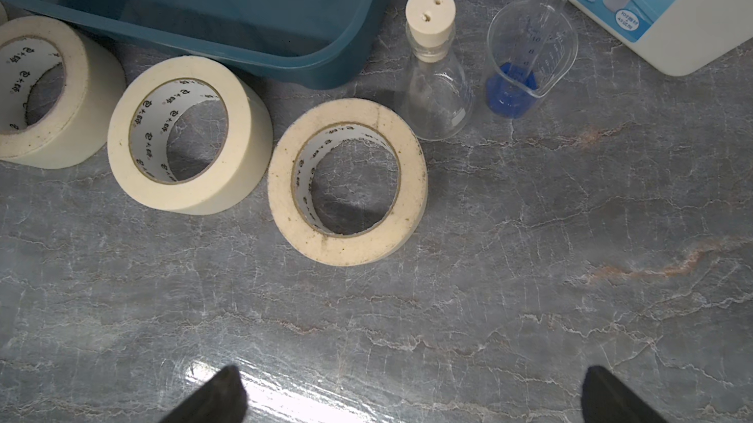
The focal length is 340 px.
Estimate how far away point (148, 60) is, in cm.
31.9
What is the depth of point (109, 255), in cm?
29.1
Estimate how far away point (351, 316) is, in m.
0.270
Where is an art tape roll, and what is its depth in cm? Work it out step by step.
Location: (342, 119)
Edges: (348, 99), (348, 265)
Size in pixels = 265 - 99 = 166 px
Actual size ≈ 11.6 cm
Distance = focal length × actual size / size in pixels = 340 × 11.6 / 166 = 23.8 cm
